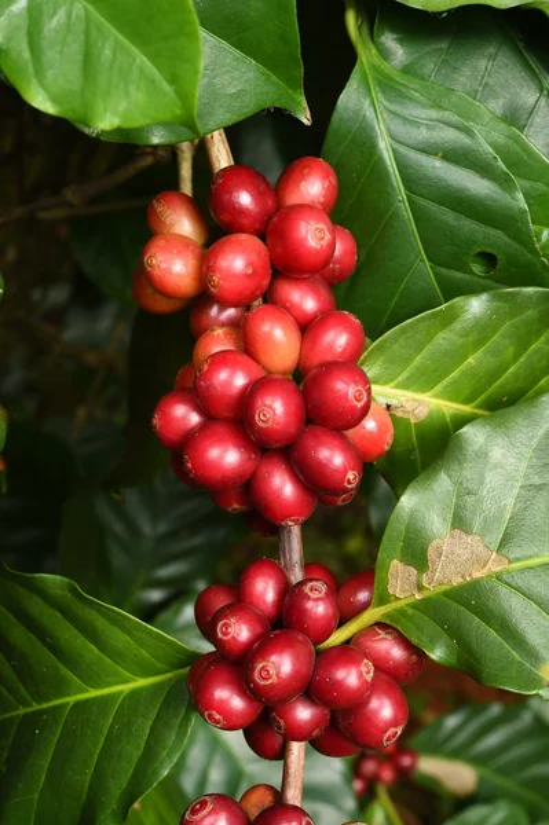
Input: In the real world, how wide is the brown spot on leaf at column 460, row 560?
Output: Maybe 1.1 cm.
Input: How much distance separates the camera from the brown spot on leaf at column 460, row 560?
Output: About 27.2 cm from the camera.
Input: What distance is there between the brown spot on leaf at column 460, row 560 and the cluster of coffee cherries at column 266, row 345?
Output: Roughly 6.1 cm.
Input: real length of the cluster of coffee cherries at column 266, row 345?
Output: Around 7.3 cm long.
Input: How wide should I open the fingers to get around the coffee cherry at column 376, row 715?
Output: My estimate is 1.4 cm.
Input: Give me the depth of the cluster of coffee cherries at column 266, row 345.
Output: Estimated at 26.3 cm.
Input: Measure longest side of the brown spot on leaf at column 460, row 560.
Output: It comes to about 1.6 cm.
